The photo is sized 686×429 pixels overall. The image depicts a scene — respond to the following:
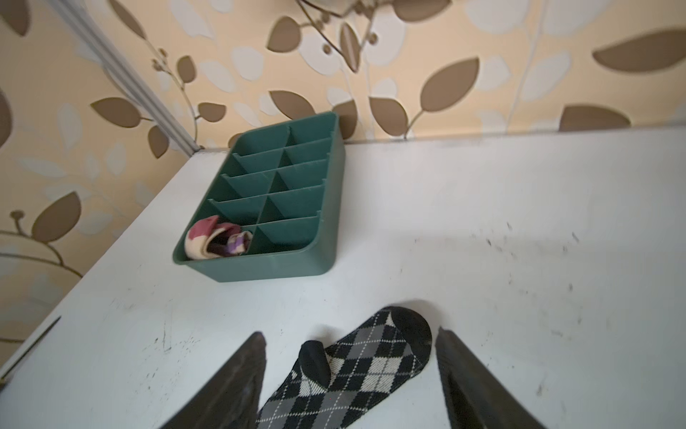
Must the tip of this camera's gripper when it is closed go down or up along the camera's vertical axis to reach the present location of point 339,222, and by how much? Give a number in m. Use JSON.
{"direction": "up", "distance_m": 0.027}

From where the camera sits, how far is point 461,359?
7.6 cm

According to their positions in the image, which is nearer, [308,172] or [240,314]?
[240,314]

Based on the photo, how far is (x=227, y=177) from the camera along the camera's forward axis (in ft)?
1.52

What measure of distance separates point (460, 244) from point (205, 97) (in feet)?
2.19

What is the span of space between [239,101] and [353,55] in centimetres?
31.6

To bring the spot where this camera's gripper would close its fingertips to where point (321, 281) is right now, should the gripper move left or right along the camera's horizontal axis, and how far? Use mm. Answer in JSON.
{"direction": "left", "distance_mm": 44}

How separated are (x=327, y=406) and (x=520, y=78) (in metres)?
0.52

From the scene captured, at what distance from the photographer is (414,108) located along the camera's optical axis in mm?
483

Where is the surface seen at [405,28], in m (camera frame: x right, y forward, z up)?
(0.086, 0.388, 0.271)

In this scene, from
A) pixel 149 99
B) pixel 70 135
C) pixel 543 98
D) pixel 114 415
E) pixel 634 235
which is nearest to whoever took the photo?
pixel 634 235

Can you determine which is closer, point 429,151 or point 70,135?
point 429,151

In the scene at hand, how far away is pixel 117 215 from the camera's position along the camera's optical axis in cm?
62.3

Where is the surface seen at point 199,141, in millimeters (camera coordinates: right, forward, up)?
(-474, 747, 195)

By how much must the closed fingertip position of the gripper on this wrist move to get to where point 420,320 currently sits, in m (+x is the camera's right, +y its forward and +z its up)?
(0.076, 0.167, -0.064)

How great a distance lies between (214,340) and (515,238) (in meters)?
0.44

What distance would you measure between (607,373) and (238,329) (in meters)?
0.42

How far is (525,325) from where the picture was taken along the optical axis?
26.2 centimetres

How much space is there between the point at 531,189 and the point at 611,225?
0.306 ft

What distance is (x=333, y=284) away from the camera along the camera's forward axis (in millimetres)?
351

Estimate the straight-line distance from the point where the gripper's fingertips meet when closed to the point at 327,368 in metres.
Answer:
0.21

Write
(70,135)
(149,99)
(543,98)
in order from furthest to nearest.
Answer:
(149,99) → (70,135) → (543,98)

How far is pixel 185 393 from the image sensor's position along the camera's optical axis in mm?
312

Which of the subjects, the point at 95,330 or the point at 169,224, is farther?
the point at 169,224

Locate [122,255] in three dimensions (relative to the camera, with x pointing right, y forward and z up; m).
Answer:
(-0.503, 0.526, -0.098)

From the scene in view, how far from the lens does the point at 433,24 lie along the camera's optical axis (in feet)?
1.23

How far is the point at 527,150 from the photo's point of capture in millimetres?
404
